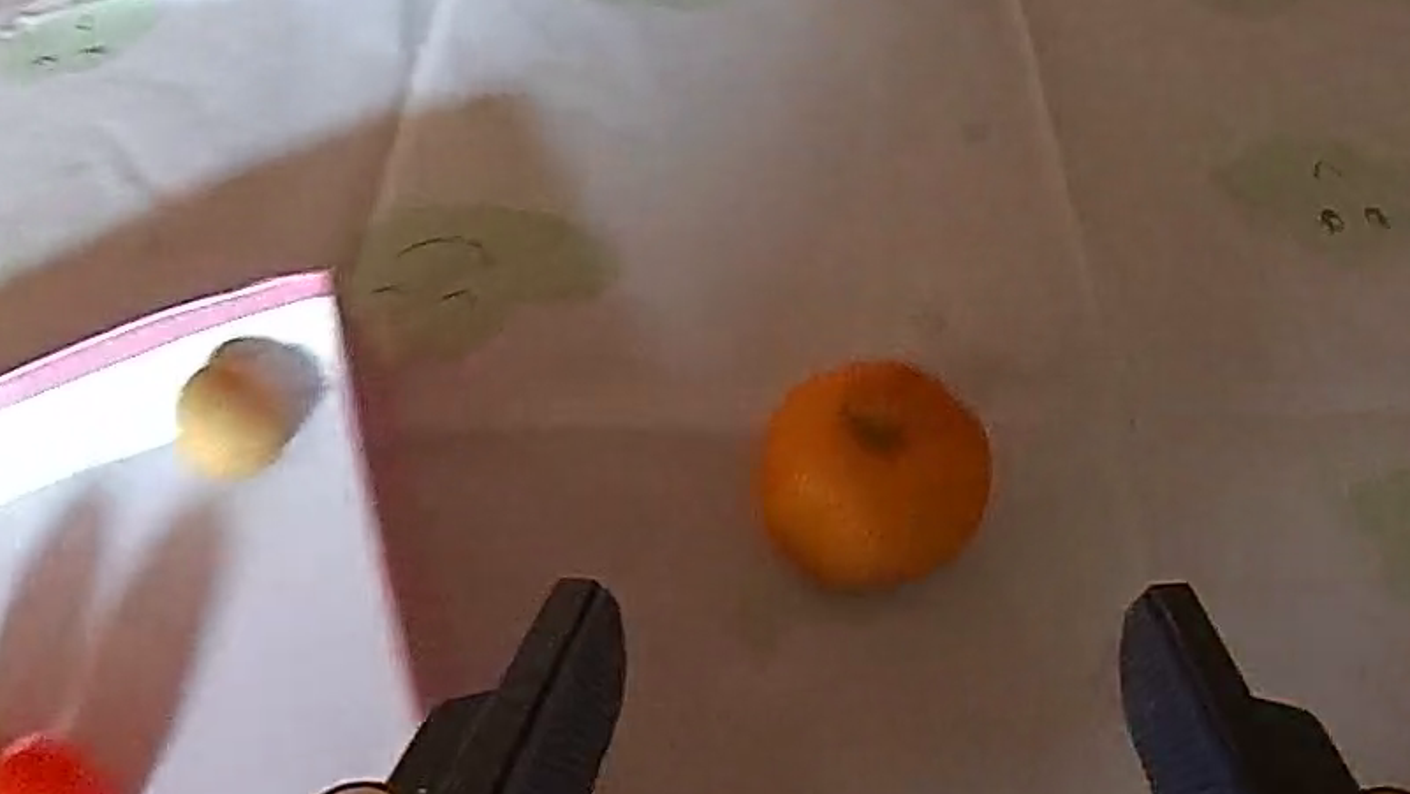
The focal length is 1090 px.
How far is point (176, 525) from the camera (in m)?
0.18
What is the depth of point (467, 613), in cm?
18.0
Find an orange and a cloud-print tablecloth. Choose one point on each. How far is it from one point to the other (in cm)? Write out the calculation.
Orange: at (872, 472), depth ~ 16.8 cm
Cloud-print tablecloth: at (1053, 143), depth ~ 25.9 cm
Offset across the image ~ 8.0 cm
Depth offset = 25.9 - 16.8 = 9.1 cm
Distance = sqrt(offset across the image**2 + depth offset**2) = sqrt(8.0**2 + 9.1**2) = 12.1 cm
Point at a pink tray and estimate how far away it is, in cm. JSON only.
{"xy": [51, 382], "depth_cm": 17.2}
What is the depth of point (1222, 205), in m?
0.25
